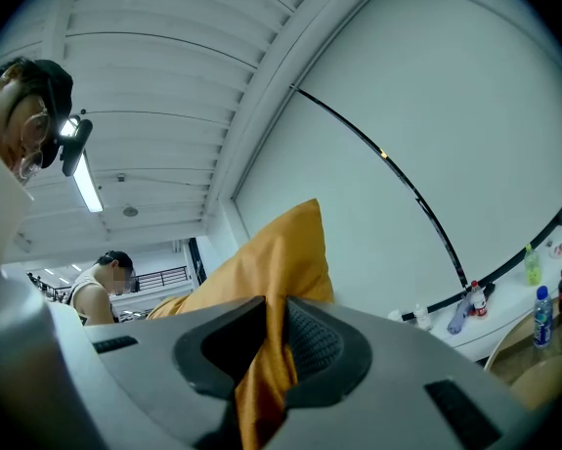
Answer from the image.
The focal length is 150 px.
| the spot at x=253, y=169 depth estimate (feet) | 6 |
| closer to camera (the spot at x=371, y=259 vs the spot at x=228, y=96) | spot at x=371, y=259 |
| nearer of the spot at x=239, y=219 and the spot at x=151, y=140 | spot at x=151, y=140 |
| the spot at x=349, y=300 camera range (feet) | 3 |
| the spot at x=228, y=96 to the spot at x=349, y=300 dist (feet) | 7 |
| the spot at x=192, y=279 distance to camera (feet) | 18 |
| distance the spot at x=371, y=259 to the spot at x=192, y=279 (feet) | 23 |
